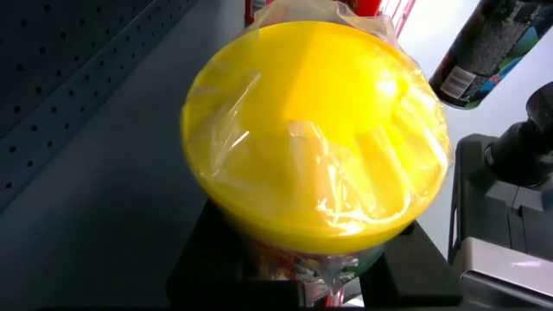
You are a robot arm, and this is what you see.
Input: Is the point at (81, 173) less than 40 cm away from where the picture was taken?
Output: yes
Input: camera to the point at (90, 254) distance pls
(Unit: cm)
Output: About 24.4 cm from the camera.
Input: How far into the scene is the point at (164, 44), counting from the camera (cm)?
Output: About 40.9 cm.
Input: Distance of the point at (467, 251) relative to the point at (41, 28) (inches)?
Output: Around 21.8 in.
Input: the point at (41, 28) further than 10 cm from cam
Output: yes
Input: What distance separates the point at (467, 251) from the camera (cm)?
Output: Approximately 39.6 cm.
